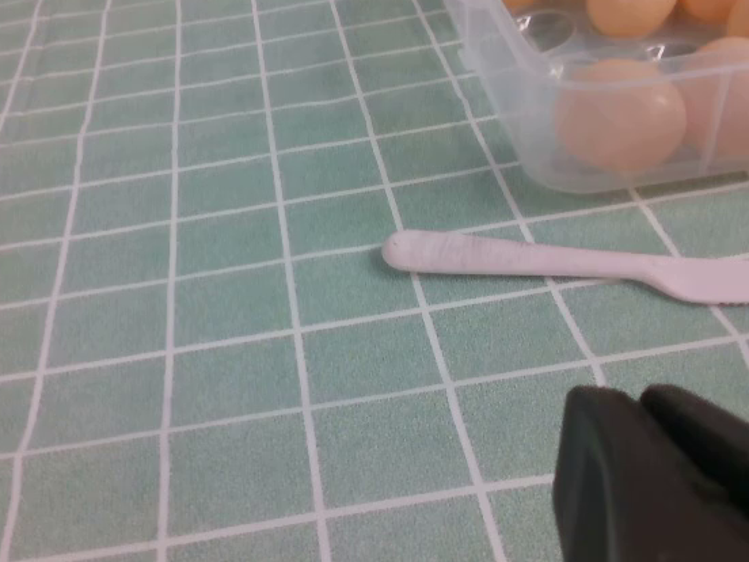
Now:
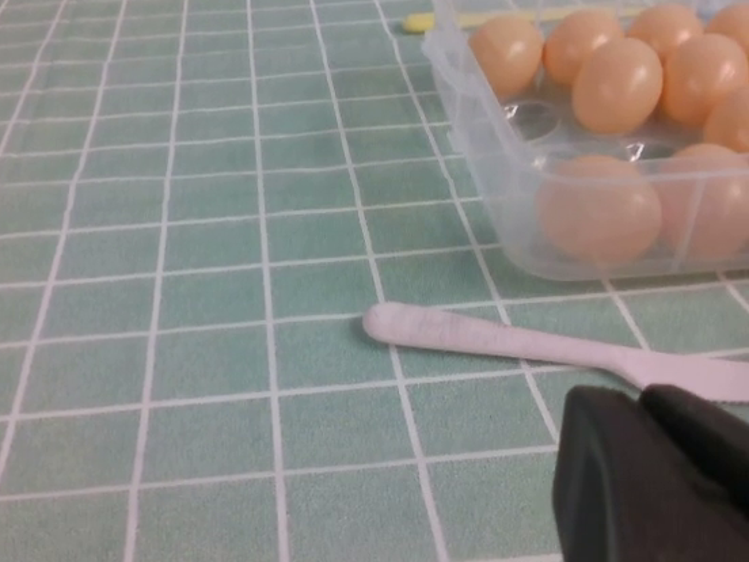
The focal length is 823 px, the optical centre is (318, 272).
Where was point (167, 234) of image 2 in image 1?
[178, 180]
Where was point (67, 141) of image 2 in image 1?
[71, 95]
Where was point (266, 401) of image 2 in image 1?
[289, 338]
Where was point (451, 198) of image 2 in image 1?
[466, 119]
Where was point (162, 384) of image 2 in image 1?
[184, 330]
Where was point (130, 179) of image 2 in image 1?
[138, 128]
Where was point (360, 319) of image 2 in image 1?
[379, 250]
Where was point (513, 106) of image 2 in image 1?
[526, 17]
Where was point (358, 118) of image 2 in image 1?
[366, 45]
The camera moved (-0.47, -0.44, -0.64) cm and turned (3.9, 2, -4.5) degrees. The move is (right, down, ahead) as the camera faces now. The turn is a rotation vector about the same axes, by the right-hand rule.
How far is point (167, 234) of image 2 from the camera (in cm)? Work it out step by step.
Match in image 1: (178, 180)
Lens distortion: small
Corrected for the turn = (178, 180) rotated by (-3.9, -2, 4.5) degrees = (155, 224)
Disparity in x = 155 - 167 = -12 px
Pixels from centre = 155 - 318 = -163 px
Depth = (focal length * move right - pixels from centre * move ahead) / disparity = (823 * (-0.47) - (-163) * (-0.64)) / (-12) = (-386.81 - 104.32) / (-12) = -491.13 / (-12) = 40.9 cm
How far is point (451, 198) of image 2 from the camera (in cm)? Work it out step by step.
Match in image 1: (466, 119)
Lens distortion: small
Corrected for the turn = (466, 119) rotated by (-3.9, -2, 4.5) degrees = (444, 188)
Disparity in y = 188 - 198 = -10 px
Pixels from centre = 188 - 272 = -84 px
Depth = (focal length * move down - pixels from centre * move ahead) / disparity = (823 * (-0.44) - (-84) * (-0.64)) / (-10) = (-362.12 - 53.76) / (-10) = -415.88 / (-10) = 41.6 cm
